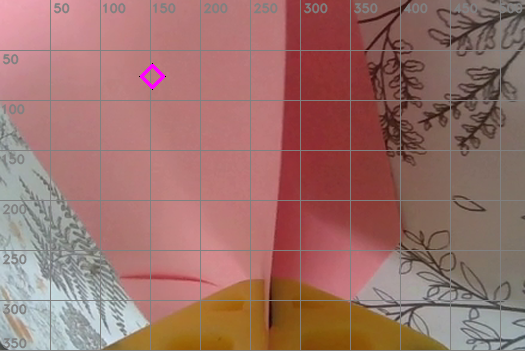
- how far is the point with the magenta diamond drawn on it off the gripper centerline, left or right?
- That's 1.2 in left.
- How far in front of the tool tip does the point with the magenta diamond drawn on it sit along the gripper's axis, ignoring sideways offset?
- Something like 2.1 in.
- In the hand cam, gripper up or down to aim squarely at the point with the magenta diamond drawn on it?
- I'd say up.
